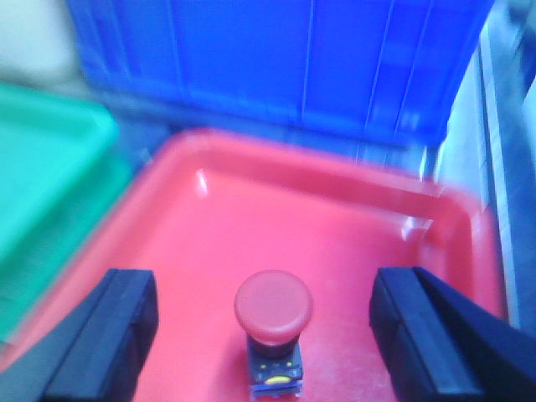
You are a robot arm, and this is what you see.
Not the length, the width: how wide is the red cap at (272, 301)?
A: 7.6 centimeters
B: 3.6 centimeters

B

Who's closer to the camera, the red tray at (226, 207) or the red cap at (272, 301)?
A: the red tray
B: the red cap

B

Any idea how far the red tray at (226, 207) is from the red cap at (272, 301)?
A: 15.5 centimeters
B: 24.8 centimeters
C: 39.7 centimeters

A

